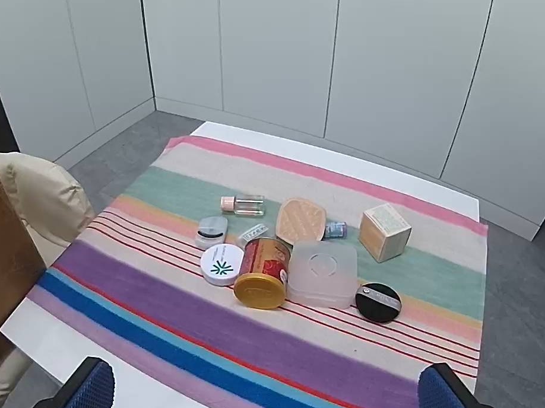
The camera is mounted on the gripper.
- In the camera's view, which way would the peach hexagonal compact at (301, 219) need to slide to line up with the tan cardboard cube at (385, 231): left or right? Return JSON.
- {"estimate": "right"}
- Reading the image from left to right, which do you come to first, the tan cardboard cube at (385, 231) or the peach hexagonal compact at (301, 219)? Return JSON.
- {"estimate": "the peach hexagonal compact"}
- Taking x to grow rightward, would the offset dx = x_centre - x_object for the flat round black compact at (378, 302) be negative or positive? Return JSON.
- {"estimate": "negative"}
